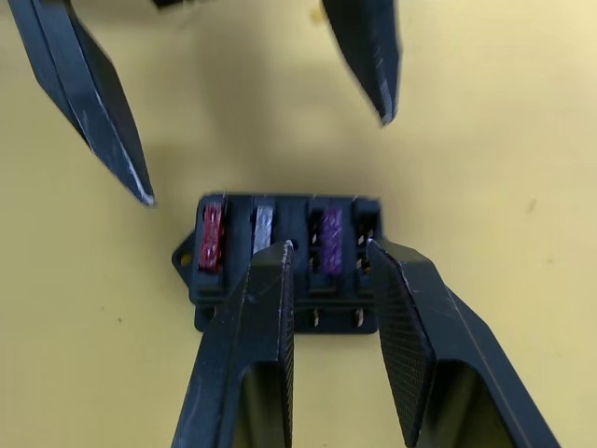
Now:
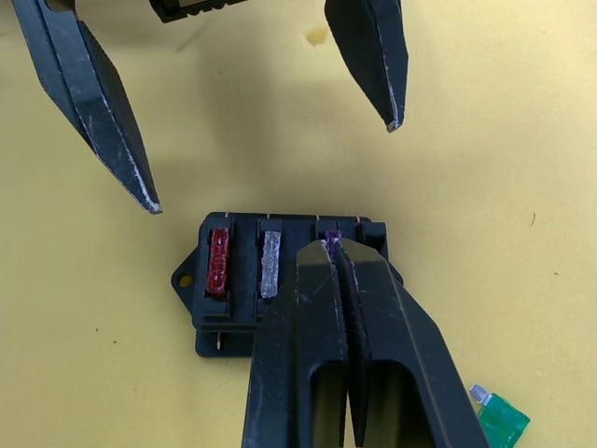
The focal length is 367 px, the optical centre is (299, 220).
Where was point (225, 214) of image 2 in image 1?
[222, 195]
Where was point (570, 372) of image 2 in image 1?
[558, 353]
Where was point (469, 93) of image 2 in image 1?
[471, 75]
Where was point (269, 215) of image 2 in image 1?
[265, 195]
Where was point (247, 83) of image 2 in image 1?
[246, 63]
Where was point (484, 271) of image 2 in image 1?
[479, 254]
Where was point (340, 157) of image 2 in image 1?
[339, 139]
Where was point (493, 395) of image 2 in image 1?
hidden
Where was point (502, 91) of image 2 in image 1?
[505, 73]
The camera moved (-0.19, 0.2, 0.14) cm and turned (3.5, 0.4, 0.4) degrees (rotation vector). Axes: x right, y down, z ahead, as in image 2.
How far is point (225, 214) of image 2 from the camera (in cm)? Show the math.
Same point in image 1: (222, 195)
Lens distortion: small
With the camera's turn undone = (222, 195) rotated by (-3.5, -0.4, -0.4) degrees = (219, 218)
Shift in x = 219 - 225 = -6 px, too small to triangulate
Estimated depth: about 13.1 cm
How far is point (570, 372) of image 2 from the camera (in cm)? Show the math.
Same point in image 1: (558, 353)
Lens distortion: small
With the camera's turn undone = (558, 353) rotated by (-3.5, -0.4, -0.4) degrees = (561, 376)
Shift in x = 561 - 570 = -9 px, too small to triangulate
Estimated depth: about 12.4 cm
